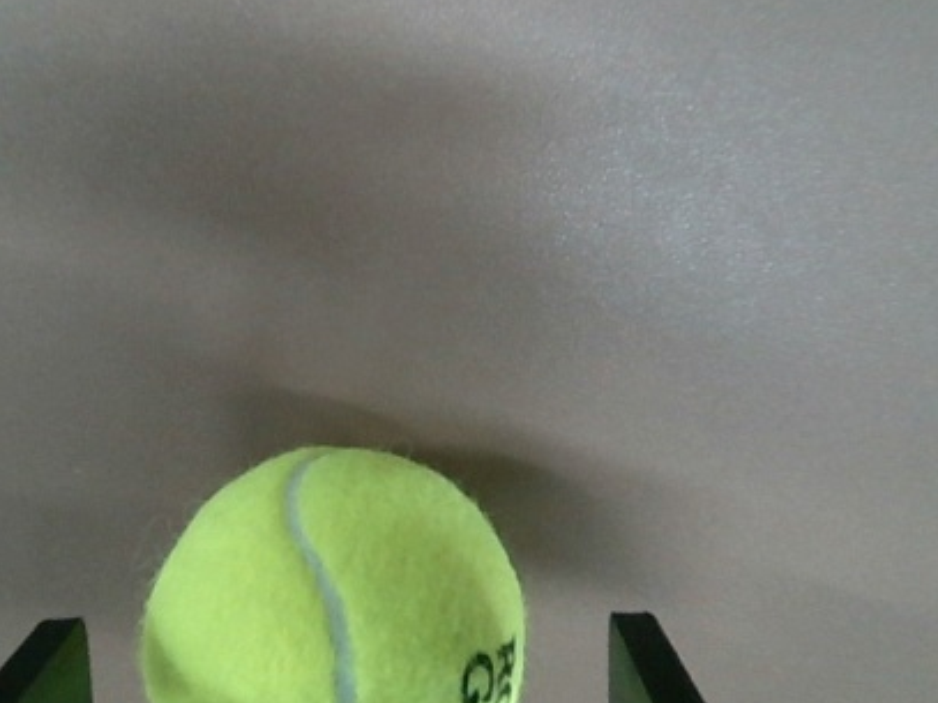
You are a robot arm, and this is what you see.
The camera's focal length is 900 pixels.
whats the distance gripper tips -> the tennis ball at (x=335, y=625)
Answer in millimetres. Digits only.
33
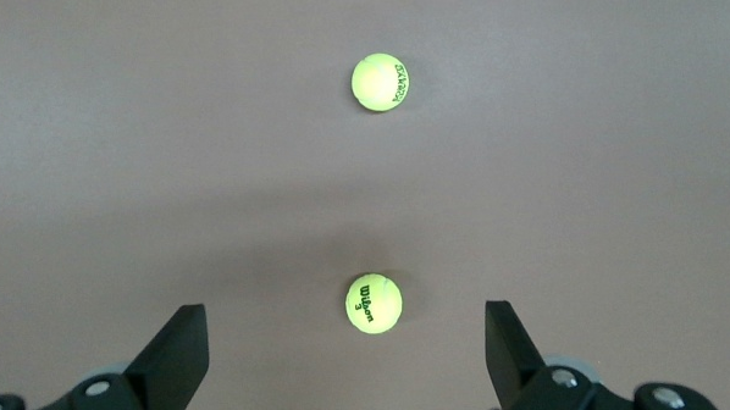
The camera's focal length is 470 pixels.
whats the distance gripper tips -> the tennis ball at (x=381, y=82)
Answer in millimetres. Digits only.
389
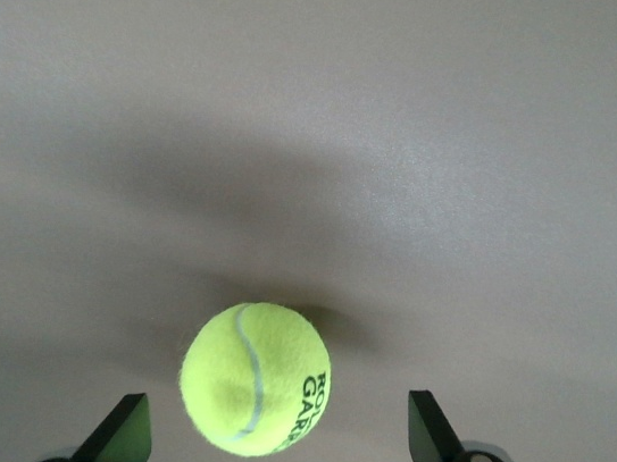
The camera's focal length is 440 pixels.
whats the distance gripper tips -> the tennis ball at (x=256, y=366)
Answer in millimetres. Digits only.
18
